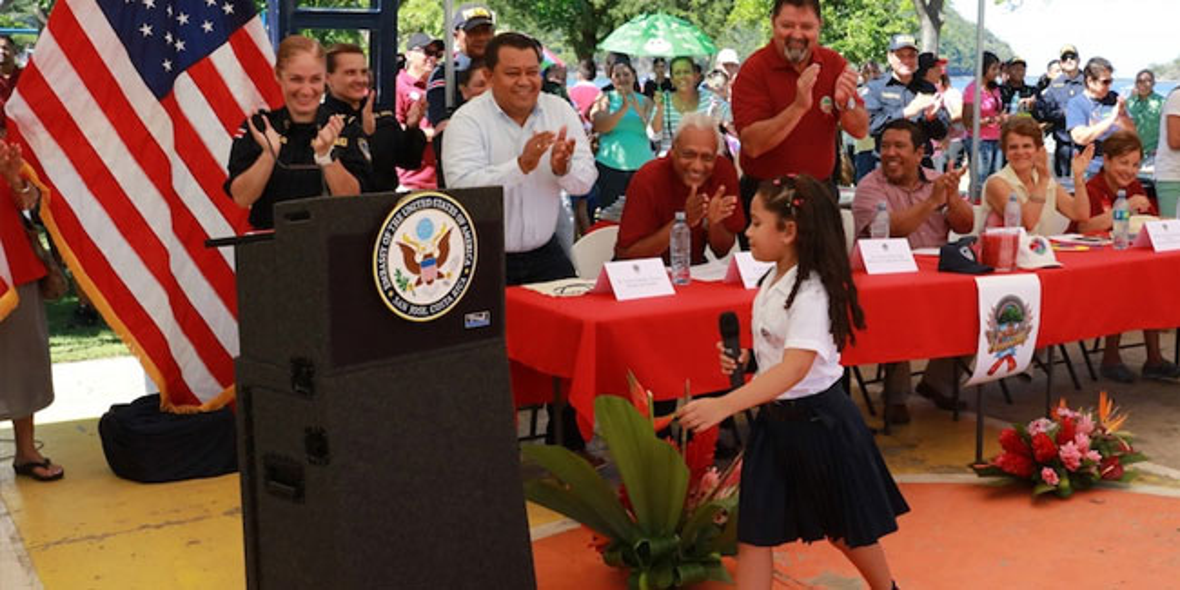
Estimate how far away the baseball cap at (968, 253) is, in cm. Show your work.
Edge pixels: (938, 268), (992, 268)
True size ≈ 21.3 cm
Size in the image = 992 - 938 = 54 px
Focal length ≈ 1270 px
Depth = focal length * true size / size in the image = 1270 * 21.3 / 54 = 500.9 cm
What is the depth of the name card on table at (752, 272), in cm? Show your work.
Edge pixels: (729, 259), (764, 276)
True size ≈ 14.1 cm
Size in the image = sqrt((764 - 729)^2 + (276 - 259)^2) = 39 px
Depth = focal length * true size / size in the image = 1270 * 14.1 / 39 = 459.2 cm
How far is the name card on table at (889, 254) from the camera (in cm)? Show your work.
Edge pixels: (853, 259), (915, 258)
True size ≈ 24.0 cm
Size in the image = sqrt((915 - 853)^2 + (259 - 258)^2) = 62 px
Depth = focal length * true size / size in the image = 1270 * 24.0 / 62 = 491.6 cm
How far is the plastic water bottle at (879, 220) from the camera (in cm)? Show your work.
Edge pixels: (881, 201), (882, 238)
True size ≈ 15.8 cm
Size in the image = sqrt((882 - 881)^2 + (238 - 201)^2) = 37 px
Depth = focal length * true size / size in the image = 1270 * 15.8 / 37 = 542.3 cm
